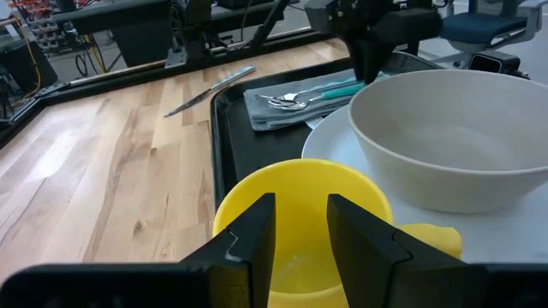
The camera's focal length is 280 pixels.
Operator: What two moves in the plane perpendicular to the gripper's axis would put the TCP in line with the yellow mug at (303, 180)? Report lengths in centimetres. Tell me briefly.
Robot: Shift 0.7 centimetres to the right and 2.2 centimetres down.
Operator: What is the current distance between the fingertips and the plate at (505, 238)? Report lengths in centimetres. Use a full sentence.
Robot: Right now, the plate at (505, 238) is 19.1 centimetres from the gripper tips.
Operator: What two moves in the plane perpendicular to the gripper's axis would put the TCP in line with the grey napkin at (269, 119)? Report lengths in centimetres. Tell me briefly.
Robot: Go 2.2 centimetres to the left and 2.9 centimetres down.
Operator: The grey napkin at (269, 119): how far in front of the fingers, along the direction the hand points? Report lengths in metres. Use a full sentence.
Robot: For the fingertips to be even with the grey napkin at (269, 119), the arm must advance 0.293 metres.
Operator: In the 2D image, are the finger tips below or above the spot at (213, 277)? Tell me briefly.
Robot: The finger tips appear above the spot at (213, 277) in the 2D image.
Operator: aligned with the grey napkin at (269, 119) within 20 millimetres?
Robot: No
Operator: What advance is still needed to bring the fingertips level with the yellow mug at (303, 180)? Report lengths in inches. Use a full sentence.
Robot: Ignoring sideways offset, the yellow mug at (303, 180) is ahead of the fingertips along the gripper's pointing direction by 2.8 inches.
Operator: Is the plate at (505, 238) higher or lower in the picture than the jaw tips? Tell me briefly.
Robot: The plate at (505, 238) is lower in the picture.
